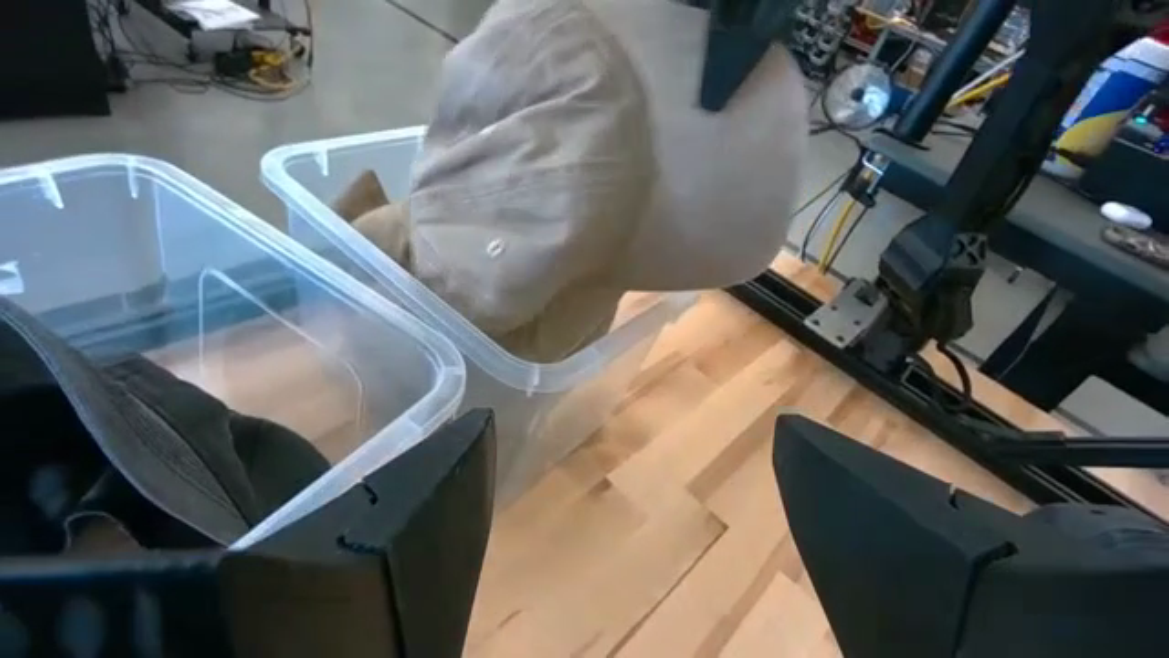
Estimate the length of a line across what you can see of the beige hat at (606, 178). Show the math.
Physical size ≈ 20.8 cm
Opposite edges: (437, 101), (772, 255)
Apparent size = √((772 − 437)² + (255 − 101)²) = 369 px
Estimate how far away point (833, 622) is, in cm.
8.7
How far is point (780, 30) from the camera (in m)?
0.28
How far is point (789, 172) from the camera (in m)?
0.31
